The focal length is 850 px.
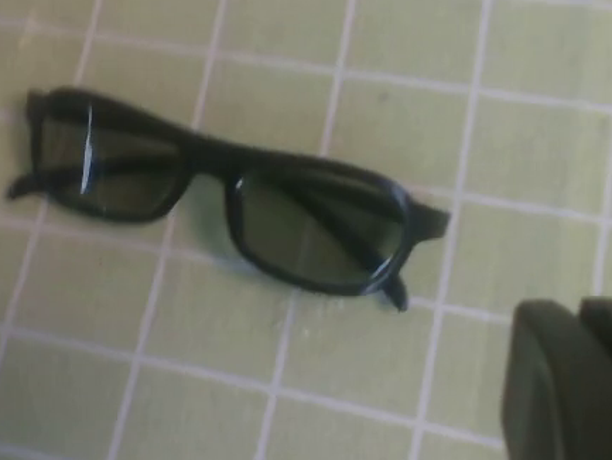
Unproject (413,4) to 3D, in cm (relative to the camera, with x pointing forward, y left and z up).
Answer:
(33.4, -4.1, 8.7)

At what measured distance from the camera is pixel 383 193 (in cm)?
29.3

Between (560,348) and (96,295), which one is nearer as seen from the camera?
(560,348)

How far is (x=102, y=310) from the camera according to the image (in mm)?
303

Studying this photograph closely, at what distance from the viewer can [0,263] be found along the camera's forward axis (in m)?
0.308

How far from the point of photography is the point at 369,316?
30.3 centimetres

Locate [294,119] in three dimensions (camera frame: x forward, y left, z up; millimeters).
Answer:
(322, 4, 42)

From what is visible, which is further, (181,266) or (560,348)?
(181,266)

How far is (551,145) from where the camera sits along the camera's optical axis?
1.038 ft

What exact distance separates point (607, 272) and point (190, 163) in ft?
0.489

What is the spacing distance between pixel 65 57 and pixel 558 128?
18.9 cm

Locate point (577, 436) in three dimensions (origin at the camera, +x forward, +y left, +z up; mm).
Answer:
(84, -26, -20)

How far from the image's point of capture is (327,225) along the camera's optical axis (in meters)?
0.307

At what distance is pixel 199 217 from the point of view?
0.311m

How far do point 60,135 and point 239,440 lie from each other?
131 millimetres

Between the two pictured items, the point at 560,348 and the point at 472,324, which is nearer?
the point at 560,348

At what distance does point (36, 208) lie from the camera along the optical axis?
0.314 metres

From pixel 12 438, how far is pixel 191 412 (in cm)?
6.3

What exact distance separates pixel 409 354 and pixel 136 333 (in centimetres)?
9.5

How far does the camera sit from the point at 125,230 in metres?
0.310

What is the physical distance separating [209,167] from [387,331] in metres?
0.084
